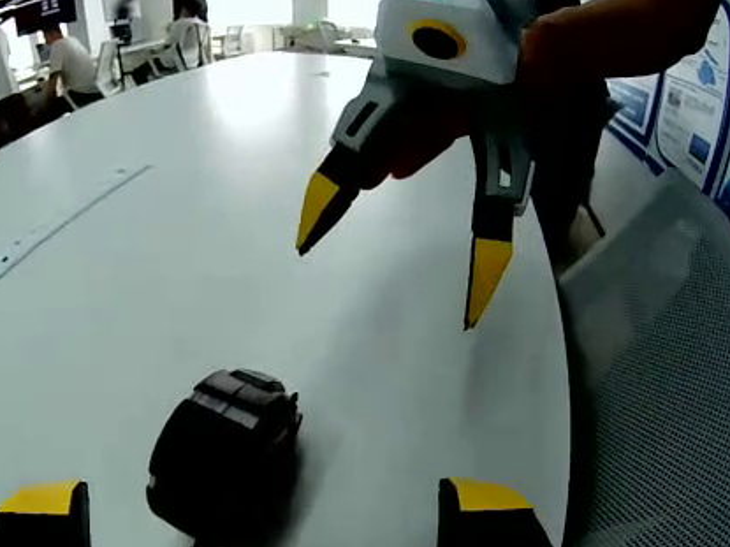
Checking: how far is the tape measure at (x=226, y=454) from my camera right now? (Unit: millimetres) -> Close to 129 millimetres.
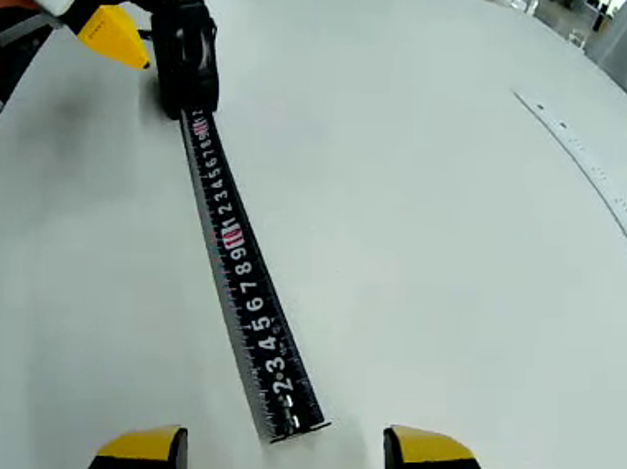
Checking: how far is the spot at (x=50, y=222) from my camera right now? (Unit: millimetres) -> Close to 182 millimetres.
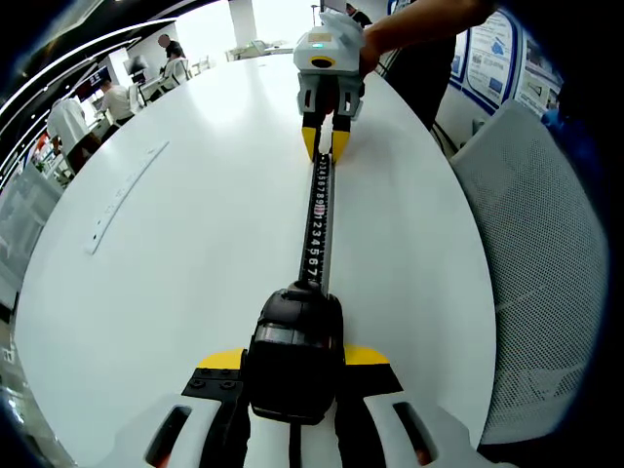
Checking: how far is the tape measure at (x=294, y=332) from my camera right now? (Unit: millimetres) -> Close to 84 millimetres.
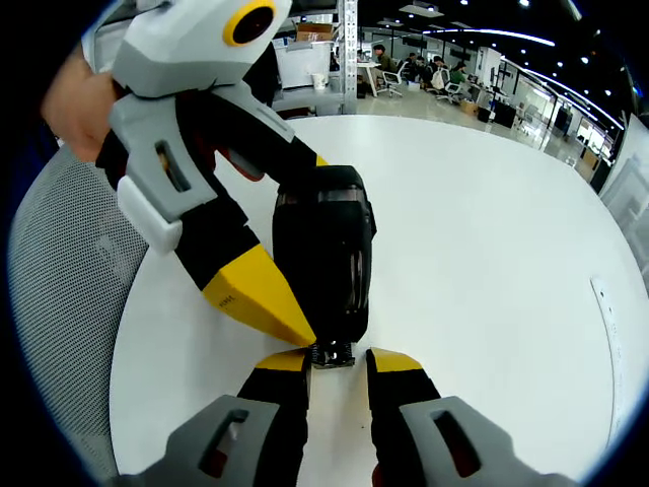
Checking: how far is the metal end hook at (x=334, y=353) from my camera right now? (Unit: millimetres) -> Close to 101 millimetres.
